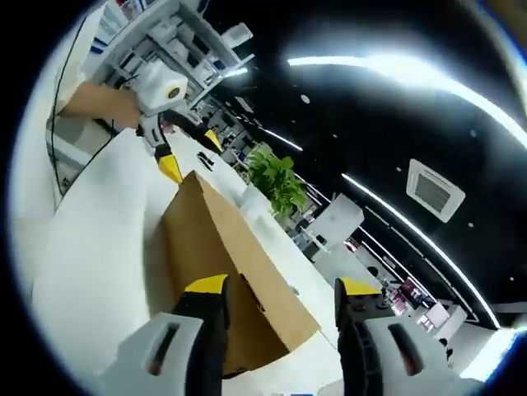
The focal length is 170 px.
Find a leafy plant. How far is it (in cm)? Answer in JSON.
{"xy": [272, 175], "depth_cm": 74.9}
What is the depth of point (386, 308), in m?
0.063
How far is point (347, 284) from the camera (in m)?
0.093
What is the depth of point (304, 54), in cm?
194.1
